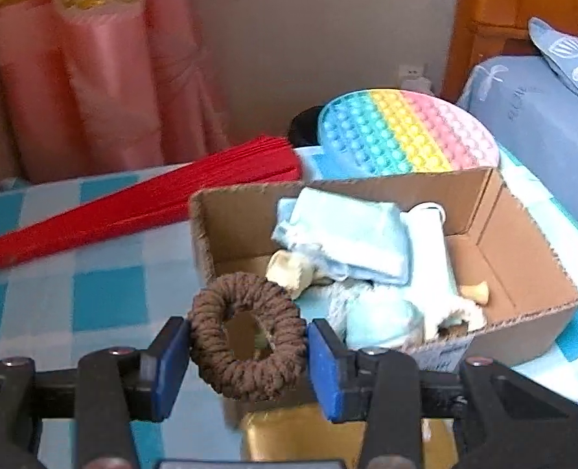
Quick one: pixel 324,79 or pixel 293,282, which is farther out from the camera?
Pixel 324,79.
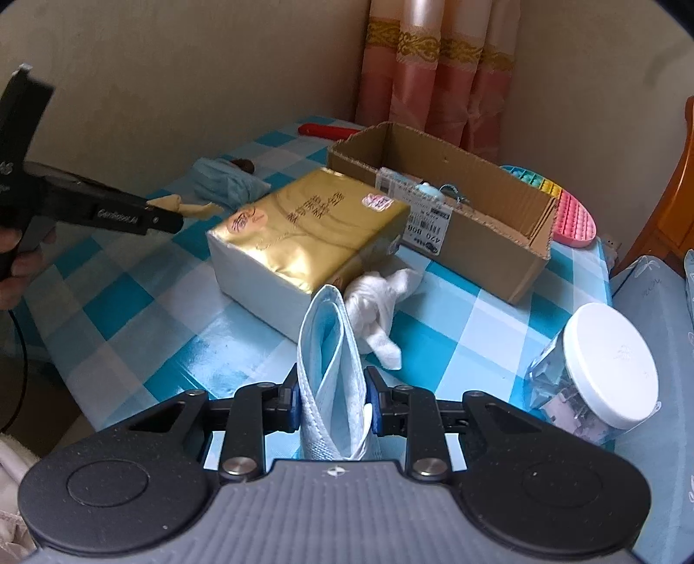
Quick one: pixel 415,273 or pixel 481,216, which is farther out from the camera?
Pixel 481,216.
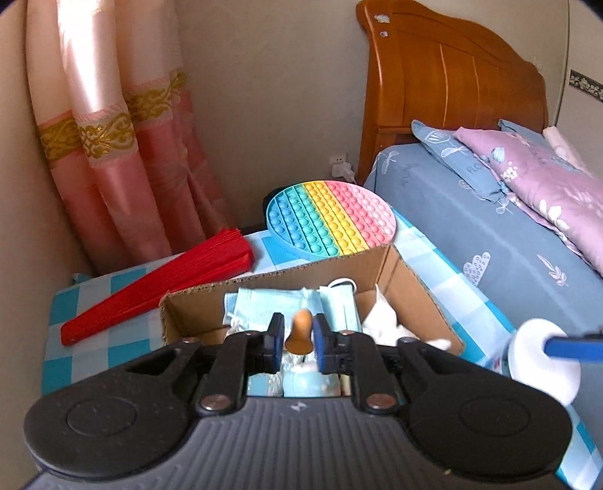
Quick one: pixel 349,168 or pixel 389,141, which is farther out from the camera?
Pixel 349,168.
